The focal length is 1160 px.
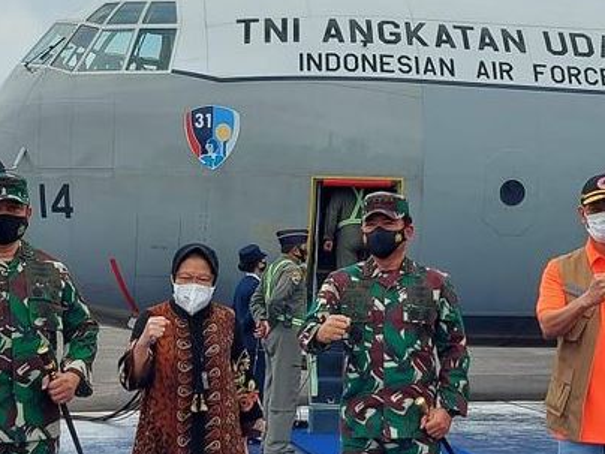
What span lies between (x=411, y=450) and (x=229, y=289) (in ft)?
18.3

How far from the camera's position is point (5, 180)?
187 inches

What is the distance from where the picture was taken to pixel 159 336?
15.6 feet

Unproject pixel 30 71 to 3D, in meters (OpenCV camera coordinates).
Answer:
(-2.44, -1.40, 10.39)

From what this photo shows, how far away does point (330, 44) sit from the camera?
10063mm

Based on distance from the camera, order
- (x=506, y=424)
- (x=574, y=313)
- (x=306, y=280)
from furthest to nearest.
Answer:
(x=506, y=424)
(x=306, y=280)
(x=574, y=313)

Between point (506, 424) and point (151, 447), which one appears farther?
point (506, 424)

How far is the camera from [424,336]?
192 inches

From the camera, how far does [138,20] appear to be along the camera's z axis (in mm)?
10250

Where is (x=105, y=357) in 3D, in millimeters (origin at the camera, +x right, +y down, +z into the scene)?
(-3868, 2559, 22703)

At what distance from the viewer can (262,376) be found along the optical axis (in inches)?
386

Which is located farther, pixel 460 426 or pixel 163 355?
pixel 460 426

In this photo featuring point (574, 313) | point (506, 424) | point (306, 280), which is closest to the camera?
point (574, 313)

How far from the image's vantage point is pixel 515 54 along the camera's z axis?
10352 mm

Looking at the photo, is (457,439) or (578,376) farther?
(457,439)

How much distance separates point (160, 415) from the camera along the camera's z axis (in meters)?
4.89

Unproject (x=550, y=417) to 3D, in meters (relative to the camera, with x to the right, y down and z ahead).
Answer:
(1.06, 0.81, 4.93)

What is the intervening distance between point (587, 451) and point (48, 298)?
2334mm

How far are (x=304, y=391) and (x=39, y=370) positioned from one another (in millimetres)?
9099

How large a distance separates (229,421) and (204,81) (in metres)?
5.28

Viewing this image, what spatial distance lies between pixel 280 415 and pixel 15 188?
4302 millimetres

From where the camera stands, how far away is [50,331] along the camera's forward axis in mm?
4805

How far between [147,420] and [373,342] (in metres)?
1.02
